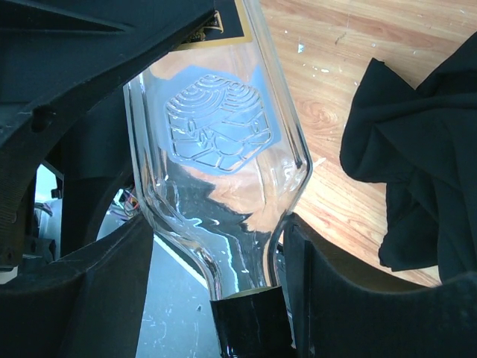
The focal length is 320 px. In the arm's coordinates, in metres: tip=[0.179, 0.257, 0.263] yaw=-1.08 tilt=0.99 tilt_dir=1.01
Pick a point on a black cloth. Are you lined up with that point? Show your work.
Black cloth: at (447, 139)
Going straight down, the gripper lands at: (363, 185)
Offset right in the image ~ 0.078 m
Offset up in the image ~ 0.042 m
Image right, in the arm's axes = (cos(yaw), sin(yaw)) = (cos(-1.08), sin(-1.08)) = (0.471, -0.882)
Image up, in the arm's axes = (-sin(yaw), cos(yaw)) = (0.882, 0.471)
Move = offset right * image right + offset up * image up = 0.078 * (0.471, -0.882) + 0.042 * (0.882, 0.471) = (0.074, -0.049) m
Target = tip + move = (0.179, 0.257) + (0.074, -0.049) = (0.253, 0.208) m
Distance to move = sqrt(0.074**2 + (-0.049)**2) = 0.089 m
Lined up (within 0.02 m)? 0.089 >= 0.02, so no
